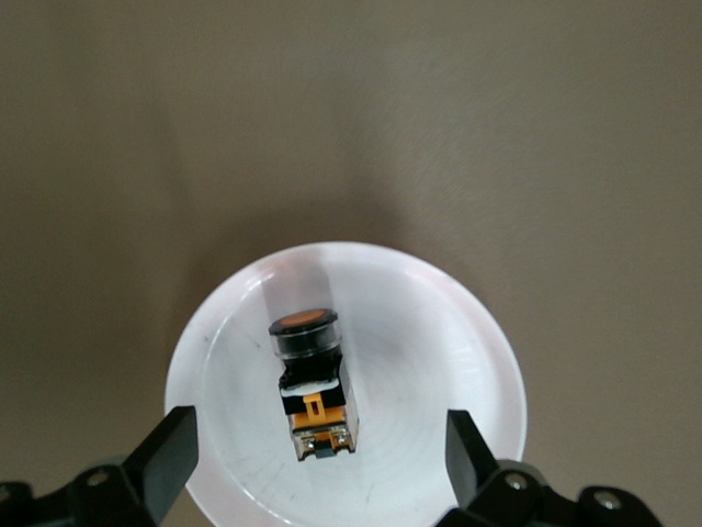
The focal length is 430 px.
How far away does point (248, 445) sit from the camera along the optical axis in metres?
0.23

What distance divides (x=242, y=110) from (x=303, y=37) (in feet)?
0.15

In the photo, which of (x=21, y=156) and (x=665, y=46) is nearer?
(x=665, y=46)

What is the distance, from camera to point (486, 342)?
21.3cm

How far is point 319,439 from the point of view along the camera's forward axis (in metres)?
0.19

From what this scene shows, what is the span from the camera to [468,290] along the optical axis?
220 mm

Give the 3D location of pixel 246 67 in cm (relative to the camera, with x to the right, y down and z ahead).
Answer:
(-5.4, -9.9, 21.1)

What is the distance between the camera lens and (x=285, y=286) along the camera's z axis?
0.22m

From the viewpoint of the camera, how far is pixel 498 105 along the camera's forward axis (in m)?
0.21

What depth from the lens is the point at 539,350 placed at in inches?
8.74

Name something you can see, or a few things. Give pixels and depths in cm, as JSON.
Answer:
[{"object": "orange switch", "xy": [309, 379], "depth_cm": 18.4}, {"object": "white plate", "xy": [439, 351], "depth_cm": 21.9}]

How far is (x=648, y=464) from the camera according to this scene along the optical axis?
227 mm

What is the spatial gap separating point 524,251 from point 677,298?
0.266 feet

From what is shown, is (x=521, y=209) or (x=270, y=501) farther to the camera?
(x=270, y=501)

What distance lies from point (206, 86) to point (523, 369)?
0.721 ft

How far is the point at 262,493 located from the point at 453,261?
0.17 m

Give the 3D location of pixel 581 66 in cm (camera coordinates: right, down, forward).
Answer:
(10.9, -9.5, 20.2)

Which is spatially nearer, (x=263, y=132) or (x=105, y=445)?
(x=263, y=132)
